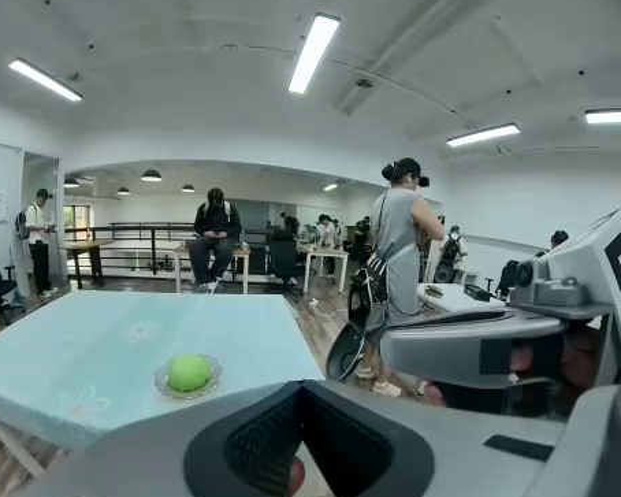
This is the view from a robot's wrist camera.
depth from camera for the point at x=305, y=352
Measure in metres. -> 0.56
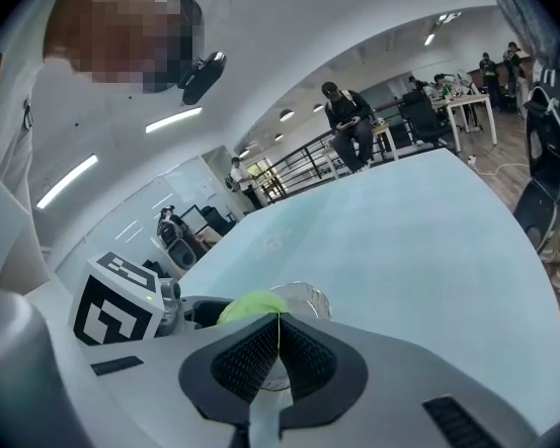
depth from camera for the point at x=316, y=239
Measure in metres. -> 0.36
